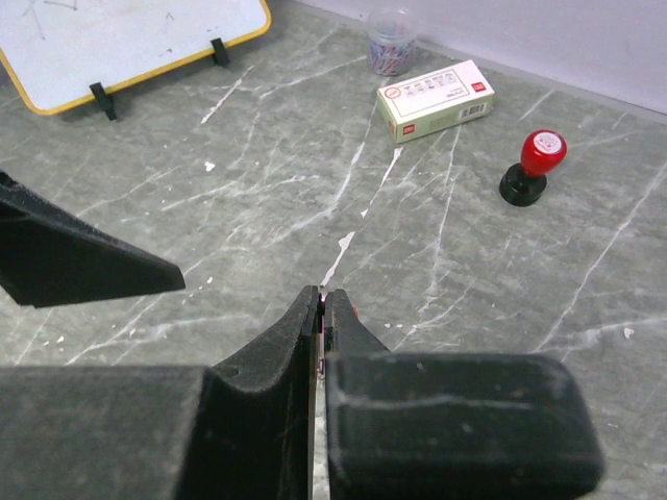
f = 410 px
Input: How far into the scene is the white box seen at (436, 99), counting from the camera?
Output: 42.9 cm
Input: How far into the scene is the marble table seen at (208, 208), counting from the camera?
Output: 42.8 cm
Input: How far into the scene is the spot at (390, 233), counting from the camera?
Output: 40.5 cm
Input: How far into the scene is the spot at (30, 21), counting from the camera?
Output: 45.1 cm
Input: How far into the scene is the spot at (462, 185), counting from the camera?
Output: 42.5 cm
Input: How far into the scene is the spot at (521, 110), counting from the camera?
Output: 46.4 cm
